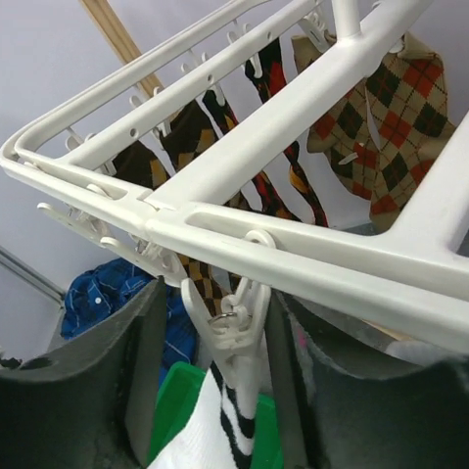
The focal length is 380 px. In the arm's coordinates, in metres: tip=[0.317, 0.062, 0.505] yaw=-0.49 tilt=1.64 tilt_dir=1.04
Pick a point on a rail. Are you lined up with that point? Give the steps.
Rail: pixel (350, 264)
Where the gripper would land, going straight down: (214, 289)
Offset right in the image: about 0.052 m
Offset up in the image: about -0.022 m (as if seen from straight overhead; perspective puts the point's pixel above the landing spot)
Image right, in the arm's axes = (cos(yaw), sin(yaw)) = (cos(-0.49), sin(-0.49)) = (0.882, -0.471)
Image up, in the arm's axes = (-sin(yaw), cos(yaw)) = (0.471, 0.882)
Move = offset right * image right + offset up * image up = 0.052 * (0.882, -0.471) + (-0.022) * (0.471, 0.882) = (0.036, -0.044) m
Goal = tip + move = (0.317, 0.062) + (0.036, -0.044) = (0.353, 0.018) m
Length of the move = sqrt(0.036^2 + (-0.044)^2) = 0.057 m
Lined up (within 0.02 m)? 0.057 >= 0.02, so no
